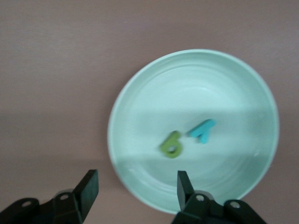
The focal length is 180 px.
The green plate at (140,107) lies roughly 8.6 cm from the fingertips.
